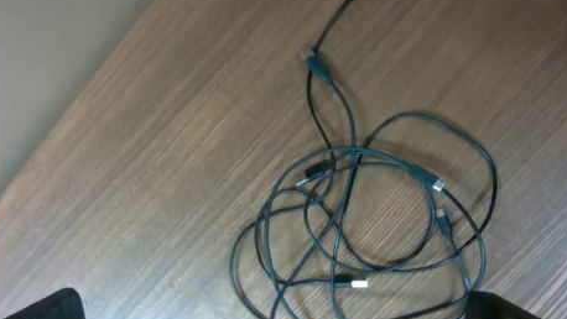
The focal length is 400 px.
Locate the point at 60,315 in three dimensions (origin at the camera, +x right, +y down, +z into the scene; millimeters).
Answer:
(-47, 33, 83)

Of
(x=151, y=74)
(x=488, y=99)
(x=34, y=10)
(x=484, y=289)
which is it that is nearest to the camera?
(x=484, y=289)

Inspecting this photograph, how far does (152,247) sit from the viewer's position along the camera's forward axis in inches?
16.90

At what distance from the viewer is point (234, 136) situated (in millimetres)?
428

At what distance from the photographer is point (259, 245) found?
400 millimetres

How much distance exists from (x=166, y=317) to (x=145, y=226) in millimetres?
98

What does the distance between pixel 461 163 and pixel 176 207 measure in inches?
11.34

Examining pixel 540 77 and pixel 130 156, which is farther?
pixel 130 156

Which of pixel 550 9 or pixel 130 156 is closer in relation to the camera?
pixel 550 9

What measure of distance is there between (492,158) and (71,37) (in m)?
0.46

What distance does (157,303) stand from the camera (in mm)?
417

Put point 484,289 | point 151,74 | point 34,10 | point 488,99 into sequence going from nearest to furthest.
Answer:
point 484,289
point 488,99
point 34,10
point 151,74

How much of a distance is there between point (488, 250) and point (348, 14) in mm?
265

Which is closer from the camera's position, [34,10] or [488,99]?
[488,99]

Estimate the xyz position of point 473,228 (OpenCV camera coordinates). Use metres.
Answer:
(0.166, 0.060, 0.351)

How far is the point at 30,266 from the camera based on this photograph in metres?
0.47

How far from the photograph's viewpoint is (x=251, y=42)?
1.454 ft

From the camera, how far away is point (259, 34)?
0.44 metres

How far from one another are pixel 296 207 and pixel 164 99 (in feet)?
0.65

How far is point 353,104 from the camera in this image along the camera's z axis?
1.314ft

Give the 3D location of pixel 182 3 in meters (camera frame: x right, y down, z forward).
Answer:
(-0.120, -0.186, 0.476)

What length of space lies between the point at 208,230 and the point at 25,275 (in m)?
0.24

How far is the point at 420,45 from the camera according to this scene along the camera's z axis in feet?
1.29
